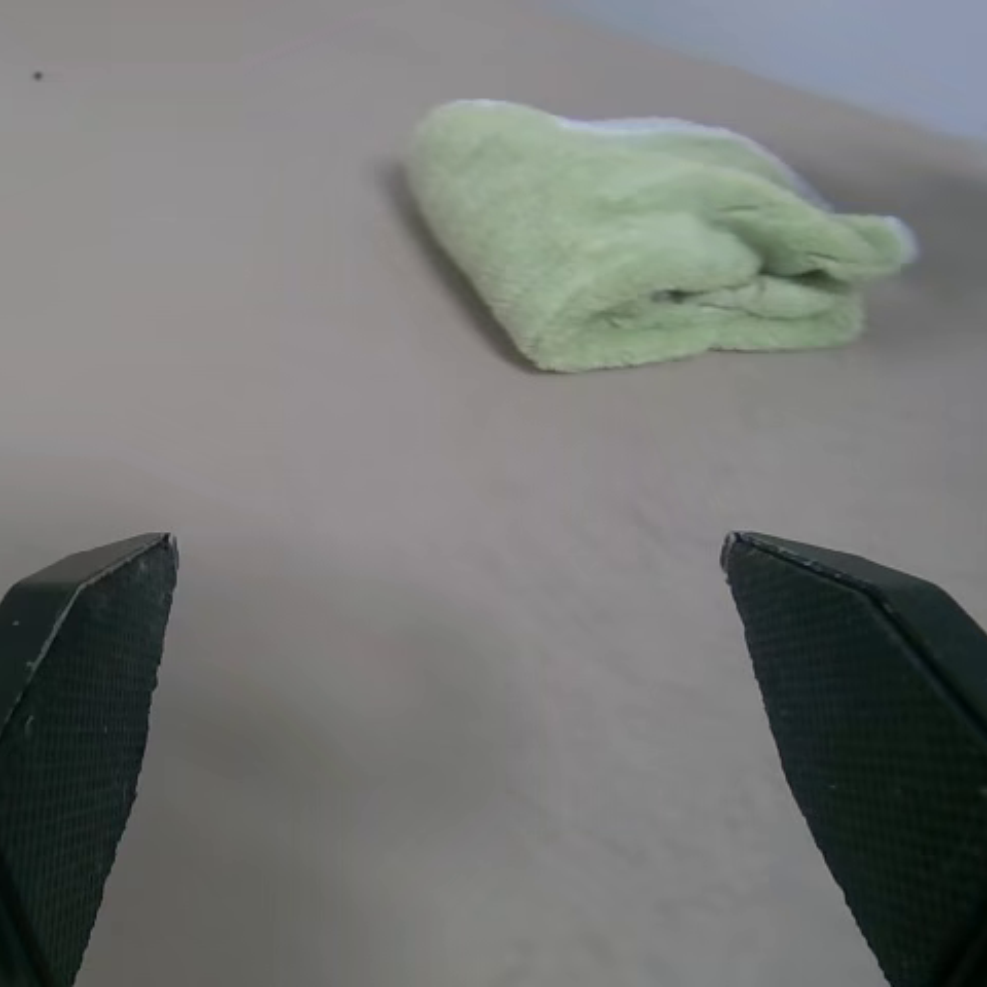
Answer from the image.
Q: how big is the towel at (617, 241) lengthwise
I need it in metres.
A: I'd put the towel at (617, 241) at 0.165 m.
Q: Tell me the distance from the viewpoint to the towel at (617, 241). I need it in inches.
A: 9.9 in from the camera.
